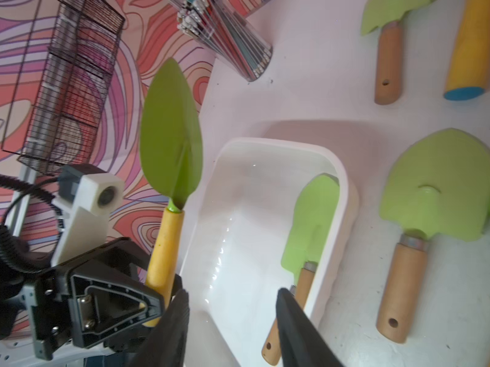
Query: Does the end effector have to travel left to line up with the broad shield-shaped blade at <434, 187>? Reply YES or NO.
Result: NO.
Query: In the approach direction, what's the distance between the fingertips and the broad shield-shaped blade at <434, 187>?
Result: 0.104 m.
